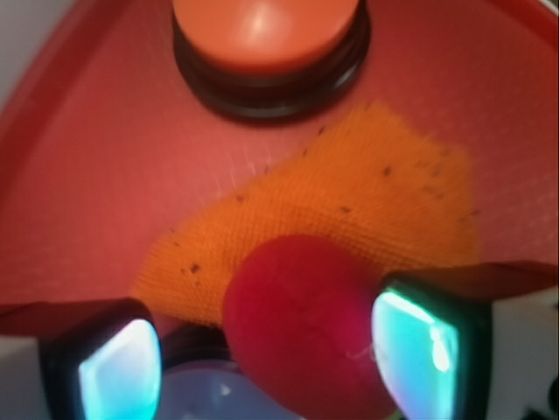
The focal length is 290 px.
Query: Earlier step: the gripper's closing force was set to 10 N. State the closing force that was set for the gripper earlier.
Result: The gripper's closing force was set to 10 N.
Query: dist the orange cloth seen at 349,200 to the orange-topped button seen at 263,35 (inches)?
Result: ~2.5 inches
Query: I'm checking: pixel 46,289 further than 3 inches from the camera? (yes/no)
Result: yes
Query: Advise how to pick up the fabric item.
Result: Pinch a free edge and lift gently
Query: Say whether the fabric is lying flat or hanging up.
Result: Lying flat
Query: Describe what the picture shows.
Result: A close-up from between two gripper fingertips shows a round red object, a dark-speckled orange cloth and an orange-topped, black-based button on a red surface.
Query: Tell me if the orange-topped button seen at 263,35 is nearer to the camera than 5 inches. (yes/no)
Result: yes
